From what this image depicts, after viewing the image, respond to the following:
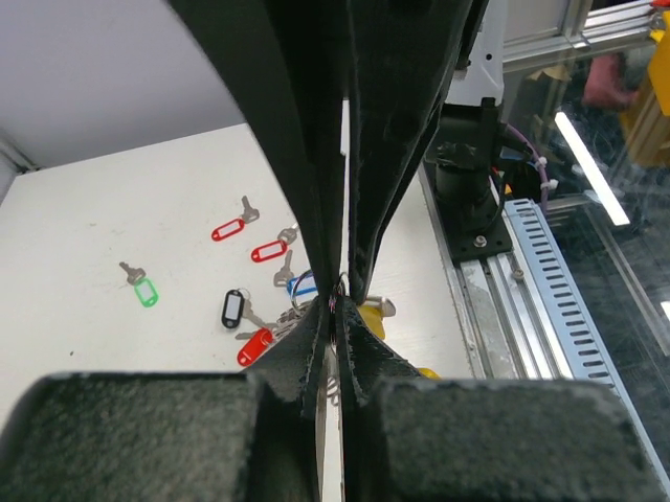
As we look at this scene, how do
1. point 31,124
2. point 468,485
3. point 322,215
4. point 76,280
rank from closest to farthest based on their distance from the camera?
point 468,485 → point 322,215 → point 76,280 → point 31,124

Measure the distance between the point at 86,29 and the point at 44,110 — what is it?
0.638ft

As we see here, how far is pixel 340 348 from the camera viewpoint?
0.312ft

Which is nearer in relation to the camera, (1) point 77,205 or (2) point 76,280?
(2) point 76,280

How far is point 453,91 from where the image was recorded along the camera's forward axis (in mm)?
380

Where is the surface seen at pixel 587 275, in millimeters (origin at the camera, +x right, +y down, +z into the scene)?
(267, 22, 430)

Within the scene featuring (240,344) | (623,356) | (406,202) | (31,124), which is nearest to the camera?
(623,356)

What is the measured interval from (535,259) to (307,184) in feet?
1.340

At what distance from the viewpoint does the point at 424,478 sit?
29 mm

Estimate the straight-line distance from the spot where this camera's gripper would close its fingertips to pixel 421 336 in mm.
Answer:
301

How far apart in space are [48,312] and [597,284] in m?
0.675

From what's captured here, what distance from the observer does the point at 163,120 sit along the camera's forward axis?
743mm

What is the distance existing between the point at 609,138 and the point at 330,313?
1.860ft

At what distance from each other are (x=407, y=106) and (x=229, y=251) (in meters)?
0.479

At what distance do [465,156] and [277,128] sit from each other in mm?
348

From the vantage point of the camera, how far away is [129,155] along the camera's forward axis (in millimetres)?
713

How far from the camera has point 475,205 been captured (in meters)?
0.488

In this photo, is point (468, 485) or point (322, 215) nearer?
point (468, 485)

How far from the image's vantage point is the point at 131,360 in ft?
1.581

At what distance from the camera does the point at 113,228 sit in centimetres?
61.6

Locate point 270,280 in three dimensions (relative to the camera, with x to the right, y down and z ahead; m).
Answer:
(-0.080, 0.032, 0.505)

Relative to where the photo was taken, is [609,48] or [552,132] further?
[609,48]

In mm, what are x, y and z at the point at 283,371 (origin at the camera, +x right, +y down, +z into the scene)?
(-10, 23, 80)

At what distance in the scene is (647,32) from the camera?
62.2 cm

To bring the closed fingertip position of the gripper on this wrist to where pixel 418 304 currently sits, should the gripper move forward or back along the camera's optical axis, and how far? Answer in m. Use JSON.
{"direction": "forward", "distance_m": 0.300}

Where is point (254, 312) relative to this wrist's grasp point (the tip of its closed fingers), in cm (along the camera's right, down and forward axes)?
(-9.5, 4.9, 33.5)

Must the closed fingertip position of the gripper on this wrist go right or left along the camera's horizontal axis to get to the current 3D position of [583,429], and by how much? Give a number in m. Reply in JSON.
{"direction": "right", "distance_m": 0.019}
